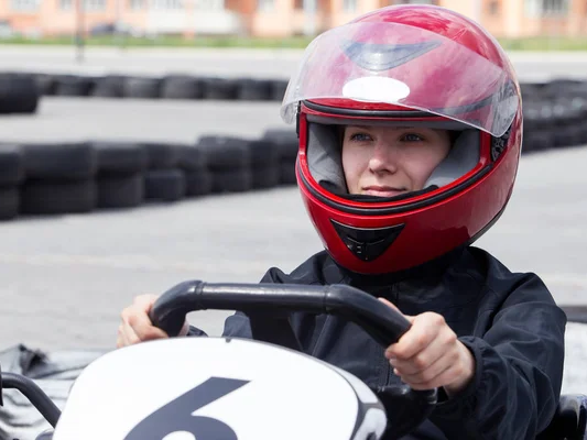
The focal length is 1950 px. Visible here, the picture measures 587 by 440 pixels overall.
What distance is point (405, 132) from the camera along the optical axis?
3230 mm

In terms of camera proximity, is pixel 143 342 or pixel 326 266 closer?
pixel 143 342

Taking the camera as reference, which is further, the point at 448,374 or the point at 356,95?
the point at 356,95

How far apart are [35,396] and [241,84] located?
26881 millimetres

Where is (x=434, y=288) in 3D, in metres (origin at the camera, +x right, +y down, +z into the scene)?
(0.23, 0.11, 3.24)

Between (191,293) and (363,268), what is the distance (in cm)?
81

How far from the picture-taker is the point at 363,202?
3140 millimetres

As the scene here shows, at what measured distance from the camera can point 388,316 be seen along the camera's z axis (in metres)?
2.39

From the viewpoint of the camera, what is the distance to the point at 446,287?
323cm

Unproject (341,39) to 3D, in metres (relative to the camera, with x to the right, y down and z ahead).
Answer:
(0.08, -0.31, 3.39)

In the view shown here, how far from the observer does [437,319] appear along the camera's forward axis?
2.47 meters

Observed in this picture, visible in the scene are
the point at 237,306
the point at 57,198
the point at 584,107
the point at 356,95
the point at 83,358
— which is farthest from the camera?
the point at 584,107

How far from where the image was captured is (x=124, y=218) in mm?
12387

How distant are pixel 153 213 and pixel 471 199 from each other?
9.59 m

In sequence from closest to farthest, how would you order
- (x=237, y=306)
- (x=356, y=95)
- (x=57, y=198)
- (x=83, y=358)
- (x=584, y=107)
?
(x=237, y=306) → (x=356, y=95) → (x=83, y=358) → (x=57, y=198) → (x=584, y=107)

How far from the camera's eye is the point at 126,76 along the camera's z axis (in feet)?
104

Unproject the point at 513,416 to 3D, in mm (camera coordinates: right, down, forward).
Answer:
(311, 278, 2762)

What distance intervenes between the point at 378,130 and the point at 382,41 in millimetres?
176

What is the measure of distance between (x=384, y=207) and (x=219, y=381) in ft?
2.70

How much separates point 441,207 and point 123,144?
32.2 ft

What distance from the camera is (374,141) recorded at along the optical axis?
129 inches

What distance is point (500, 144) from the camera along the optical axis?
3.33 metres
